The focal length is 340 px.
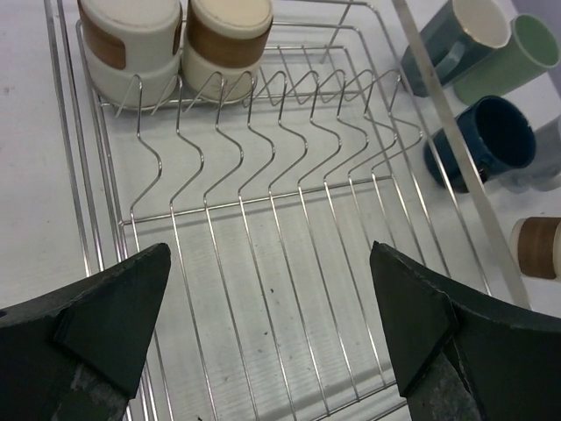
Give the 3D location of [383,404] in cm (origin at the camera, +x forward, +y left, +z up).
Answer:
(32.3, -9.3, -18.3)

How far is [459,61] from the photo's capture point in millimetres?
354

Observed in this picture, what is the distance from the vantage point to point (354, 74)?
428 millimetres

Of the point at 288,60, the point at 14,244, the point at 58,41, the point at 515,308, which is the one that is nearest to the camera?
the point at 515,308

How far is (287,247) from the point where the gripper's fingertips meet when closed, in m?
0.189

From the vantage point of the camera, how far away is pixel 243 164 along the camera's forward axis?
0.347 meters

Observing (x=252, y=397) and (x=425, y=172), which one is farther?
(x=425, y=172)

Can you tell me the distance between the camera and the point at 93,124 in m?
0.309

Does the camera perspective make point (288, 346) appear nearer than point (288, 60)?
Yes

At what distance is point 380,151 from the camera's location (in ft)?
1.352

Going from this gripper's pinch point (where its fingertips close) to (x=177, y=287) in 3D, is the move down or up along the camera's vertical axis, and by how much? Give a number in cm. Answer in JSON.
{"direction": "down", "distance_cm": 3.9}

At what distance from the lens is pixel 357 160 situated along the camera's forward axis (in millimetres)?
395

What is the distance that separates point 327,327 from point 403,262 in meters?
0.228

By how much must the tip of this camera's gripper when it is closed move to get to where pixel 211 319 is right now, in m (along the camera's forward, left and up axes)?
(0.147, 0.056, -0.068)

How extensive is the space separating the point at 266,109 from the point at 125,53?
0.537 ft

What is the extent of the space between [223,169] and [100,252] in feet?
0.433

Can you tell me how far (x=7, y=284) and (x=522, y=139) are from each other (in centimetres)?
52.0

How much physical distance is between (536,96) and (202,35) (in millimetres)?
563

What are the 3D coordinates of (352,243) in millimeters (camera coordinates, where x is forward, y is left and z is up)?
(363, -71, -32)

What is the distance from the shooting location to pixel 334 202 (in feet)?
1.213

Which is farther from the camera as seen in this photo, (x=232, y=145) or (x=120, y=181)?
(x=232, y=145)

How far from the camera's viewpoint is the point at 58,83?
11.65 inches

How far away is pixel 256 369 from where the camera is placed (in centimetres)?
29.6

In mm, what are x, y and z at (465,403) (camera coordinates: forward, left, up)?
(76, -40, -43)

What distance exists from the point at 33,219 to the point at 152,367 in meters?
0.152

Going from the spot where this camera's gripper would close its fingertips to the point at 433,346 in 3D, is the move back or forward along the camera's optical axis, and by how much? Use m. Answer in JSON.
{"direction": "back", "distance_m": 0.058}

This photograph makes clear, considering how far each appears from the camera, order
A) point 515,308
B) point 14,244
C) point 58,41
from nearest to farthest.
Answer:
point 515,308 < point 14,244 < point 58,41
